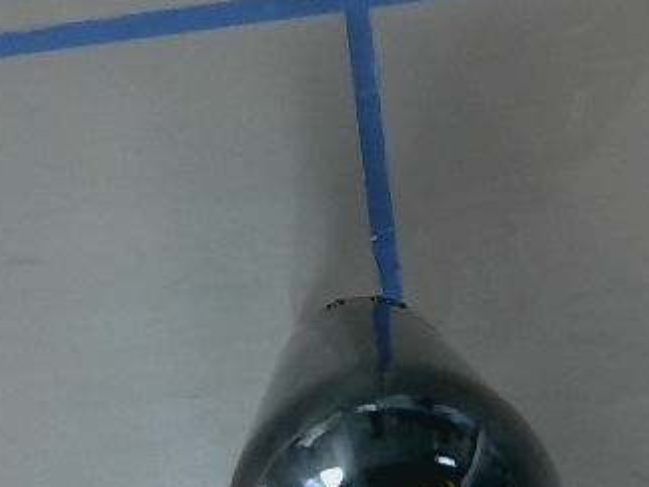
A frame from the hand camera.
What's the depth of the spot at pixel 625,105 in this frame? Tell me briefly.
Approximately 37.4 centimetres.
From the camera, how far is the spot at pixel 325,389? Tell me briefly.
Its depth is about 20.7 centimetres.
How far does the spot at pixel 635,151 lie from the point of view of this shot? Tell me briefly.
37.5 centimetres or so.
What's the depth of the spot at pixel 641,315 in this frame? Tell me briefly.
Roughly 38.1 centimetres.
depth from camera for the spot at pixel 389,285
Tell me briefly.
Around 38.2 centimetres.
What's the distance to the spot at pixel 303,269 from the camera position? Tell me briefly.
Its depth is about 38.3 centimetres.
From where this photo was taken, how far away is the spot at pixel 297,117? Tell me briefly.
Roughly 37.7 centimetres.
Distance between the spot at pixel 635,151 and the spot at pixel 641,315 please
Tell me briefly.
About 6.8 centimetres apart.
